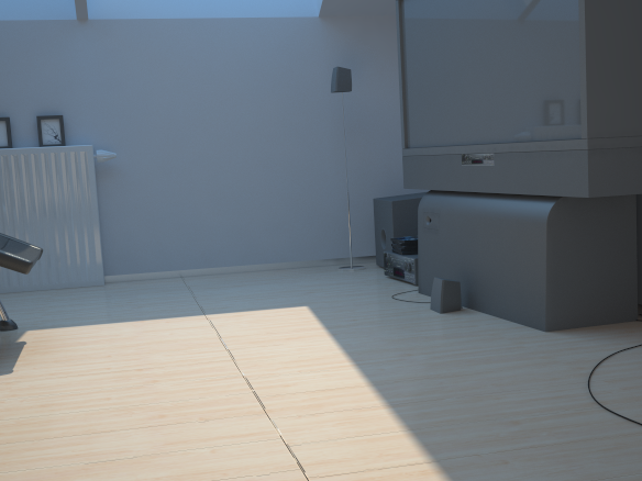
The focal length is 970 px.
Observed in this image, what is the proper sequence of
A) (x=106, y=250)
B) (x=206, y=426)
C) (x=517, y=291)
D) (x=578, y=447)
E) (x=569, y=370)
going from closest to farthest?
(x=578, y=447), (x=206, y=426), (x=569, y=370), (x=517, y=291), (x=106, y=250)

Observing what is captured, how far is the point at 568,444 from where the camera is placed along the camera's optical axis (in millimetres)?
2176

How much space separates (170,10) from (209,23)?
9.0 inches

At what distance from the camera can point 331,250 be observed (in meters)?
6.03

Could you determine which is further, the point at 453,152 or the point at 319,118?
the point at 319,118

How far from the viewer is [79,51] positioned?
5.64 m

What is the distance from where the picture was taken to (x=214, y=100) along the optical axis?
5.82 m

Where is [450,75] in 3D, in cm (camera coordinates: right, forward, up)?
(57, 427, 72)

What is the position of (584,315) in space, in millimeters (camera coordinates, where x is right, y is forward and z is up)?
(973, 3547, -278)

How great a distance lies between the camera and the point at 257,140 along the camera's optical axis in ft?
19.3

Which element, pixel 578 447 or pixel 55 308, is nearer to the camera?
pixel 578 447

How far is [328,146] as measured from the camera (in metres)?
5.98

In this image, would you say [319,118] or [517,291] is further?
[319,118]

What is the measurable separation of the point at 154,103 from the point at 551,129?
292cm

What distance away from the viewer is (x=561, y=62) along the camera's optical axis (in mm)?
3385

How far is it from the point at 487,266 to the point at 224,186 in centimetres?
234

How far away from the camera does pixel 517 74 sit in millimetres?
3693

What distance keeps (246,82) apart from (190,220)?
879 millimetres

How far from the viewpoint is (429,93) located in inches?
177

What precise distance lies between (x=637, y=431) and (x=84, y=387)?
169cm

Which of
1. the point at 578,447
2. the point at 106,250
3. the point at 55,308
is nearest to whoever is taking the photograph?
the point at 578,447

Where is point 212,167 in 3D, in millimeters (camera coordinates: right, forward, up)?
(-638, 5844, 431)

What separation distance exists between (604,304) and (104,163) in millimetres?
3215
